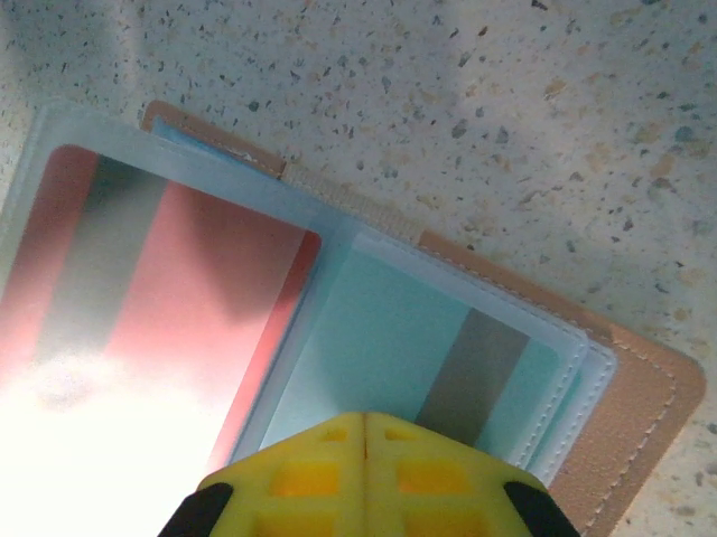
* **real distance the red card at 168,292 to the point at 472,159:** 82 mm
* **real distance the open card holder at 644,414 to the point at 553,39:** 77 mm
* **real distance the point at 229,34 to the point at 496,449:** 136 mm
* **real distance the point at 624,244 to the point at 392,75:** 66 mm
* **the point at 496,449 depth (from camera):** 87 mm
